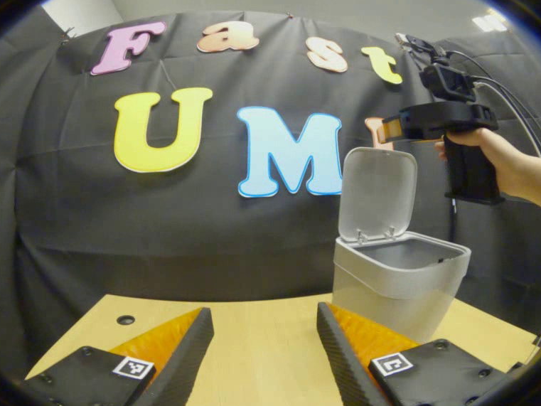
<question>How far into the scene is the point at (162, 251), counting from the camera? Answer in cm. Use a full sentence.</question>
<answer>The point at (162, 251) sits 65.1 cm from the camera.</answer>
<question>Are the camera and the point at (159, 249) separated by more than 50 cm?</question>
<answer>Yes</answer>
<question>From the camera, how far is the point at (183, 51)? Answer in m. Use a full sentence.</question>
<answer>From where the picture was taken, the point at (183, 51) is about 0.635 m away.</answer>
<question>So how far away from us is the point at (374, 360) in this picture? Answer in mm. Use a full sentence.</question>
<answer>From where the picture was taken, the point at (374, 360) is about 66 mm away.</answer>
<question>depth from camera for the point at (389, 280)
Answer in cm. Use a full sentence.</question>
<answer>The distance from the camera to the point at (389, 280) is 28.9 cm.</answer>
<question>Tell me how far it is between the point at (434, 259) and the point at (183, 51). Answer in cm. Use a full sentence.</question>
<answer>A string stretched from the point at (434, 259) to the point at (183, 51) would measure 107.5 cm.</answer>
